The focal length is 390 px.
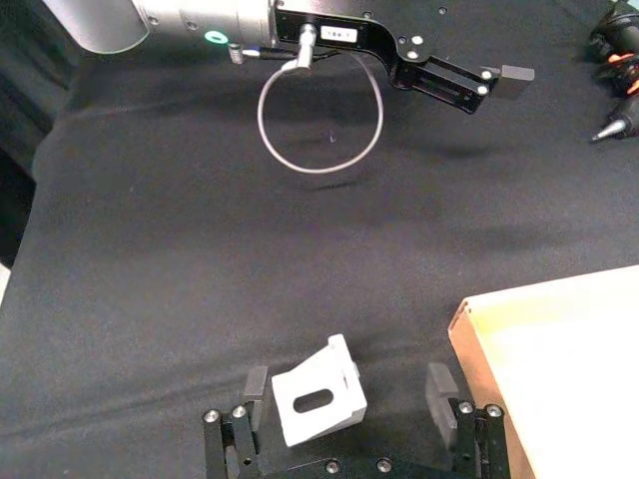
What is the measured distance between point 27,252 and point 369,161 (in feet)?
0.833

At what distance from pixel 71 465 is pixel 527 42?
50.8 cm

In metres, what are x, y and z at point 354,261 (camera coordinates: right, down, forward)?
(0.024, 0.014, 0.260)

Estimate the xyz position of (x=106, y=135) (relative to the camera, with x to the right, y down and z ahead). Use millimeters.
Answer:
(-181, -89, 332)

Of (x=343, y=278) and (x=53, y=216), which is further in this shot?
(x=53, y=216)

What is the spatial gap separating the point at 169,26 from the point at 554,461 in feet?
1.021

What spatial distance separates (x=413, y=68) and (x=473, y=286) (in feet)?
0.450

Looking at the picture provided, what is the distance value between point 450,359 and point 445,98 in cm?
15.1

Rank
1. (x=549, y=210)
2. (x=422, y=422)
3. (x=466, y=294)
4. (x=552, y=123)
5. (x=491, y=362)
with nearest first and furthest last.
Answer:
(x=491, y=362), (x=422, y=422), (x=466, y=294), (x=549, y=210), (x=552, y=123)

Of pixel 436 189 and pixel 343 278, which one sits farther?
pixel 436 189

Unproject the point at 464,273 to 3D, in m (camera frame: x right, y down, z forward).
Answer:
(0.095, 0.022, 0.254)

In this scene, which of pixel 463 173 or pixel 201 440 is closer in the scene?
pixel 201 440

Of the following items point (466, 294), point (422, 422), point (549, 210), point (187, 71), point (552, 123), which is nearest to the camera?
point (422, 422)

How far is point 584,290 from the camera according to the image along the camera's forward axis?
21.1 cm

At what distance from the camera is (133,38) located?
0.800 ft

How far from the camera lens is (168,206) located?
11.33 inches

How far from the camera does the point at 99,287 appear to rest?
251 millimetres

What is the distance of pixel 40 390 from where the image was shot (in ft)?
0.706

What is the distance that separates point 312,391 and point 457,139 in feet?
0.767

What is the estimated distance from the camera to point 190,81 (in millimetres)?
373

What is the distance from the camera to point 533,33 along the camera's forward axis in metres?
0.410

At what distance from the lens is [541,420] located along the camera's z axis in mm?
203

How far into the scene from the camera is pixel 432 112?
1.127 feet
